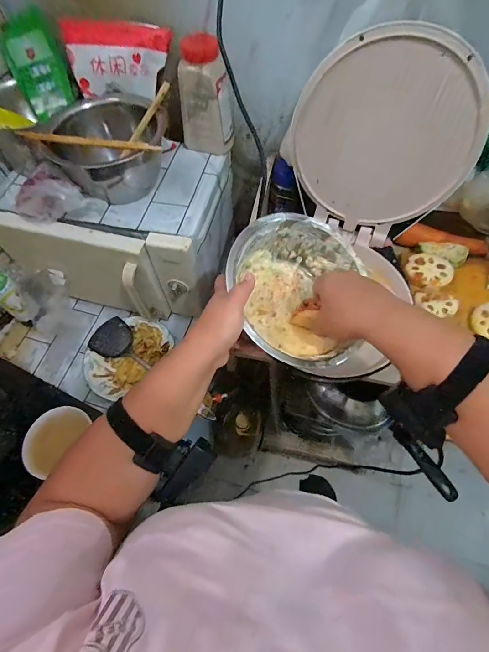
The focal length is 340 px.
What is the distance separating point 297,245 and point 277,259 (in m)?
0.036

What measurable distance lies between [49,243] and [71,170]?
181 millimetres

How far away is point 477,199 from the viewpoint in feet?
1.841

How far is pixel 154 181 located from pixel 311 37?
0.362m

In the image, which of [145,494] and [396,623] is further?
[145,494]

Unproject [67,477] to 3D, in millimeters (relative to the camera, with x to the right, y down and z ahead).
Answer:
(-176, 151, 342)

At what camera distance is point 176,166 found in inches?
27.64

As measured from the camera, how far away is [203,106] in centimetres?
63.6

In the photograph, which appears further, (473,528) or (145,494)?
(473,528)

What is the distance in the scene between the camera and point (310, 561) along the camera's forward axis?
0.996 feet

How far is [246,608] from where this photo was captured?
9.61 inches

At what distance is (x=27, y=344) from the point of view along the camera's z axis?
2.609 ft

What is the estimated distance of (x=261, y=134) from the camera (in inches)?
28.39

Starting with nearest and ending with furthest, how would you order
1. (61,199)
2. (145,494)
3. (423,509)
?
1. (145,494)
2. (61,199)
3. (423,509)

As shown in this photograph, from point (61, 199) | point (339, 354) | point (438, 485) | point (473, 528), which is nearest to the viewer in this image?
point (339, 354)

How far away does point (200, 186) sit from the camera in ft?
2.180

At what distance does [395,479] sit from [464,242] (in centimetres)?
96.5

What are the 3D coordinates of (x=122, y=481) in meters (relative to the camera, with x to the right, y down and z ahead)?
(-0.127, 0.163, 0.360)

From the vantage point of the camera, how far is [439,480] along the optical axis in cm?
77.3

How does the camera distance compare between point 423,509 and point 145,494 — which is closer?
point 145,494

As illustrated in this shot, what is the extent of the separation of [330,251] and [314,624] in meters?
0.421

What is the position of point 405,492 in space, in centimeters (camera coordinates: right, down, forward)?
(57.8, 59.9, 123.5)

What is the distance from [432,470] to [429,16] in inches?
32.68
